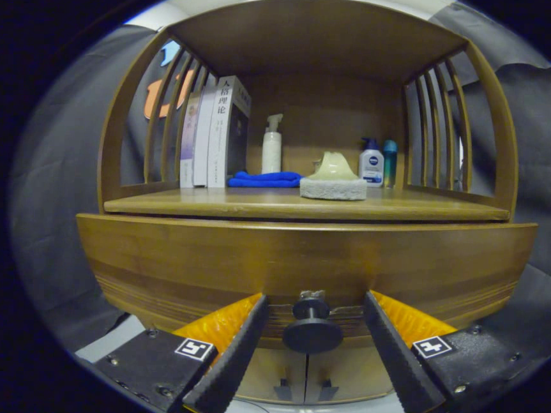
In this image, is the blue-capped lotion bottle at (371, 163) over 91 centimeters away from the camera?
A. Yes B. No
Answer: B. No
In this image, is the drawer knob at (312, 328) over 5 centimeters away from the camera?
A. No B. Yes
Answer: B. Yes
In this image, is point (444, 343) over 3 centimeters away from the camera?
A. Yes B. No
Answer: A. Yes
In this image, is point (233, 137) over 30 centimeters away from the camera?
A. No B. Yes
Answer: B. Yes
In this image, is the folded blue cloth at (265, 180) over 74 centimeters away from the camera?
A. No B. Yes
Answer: A. No
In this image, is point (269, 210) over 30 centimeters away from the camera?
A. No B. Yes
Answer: A. No
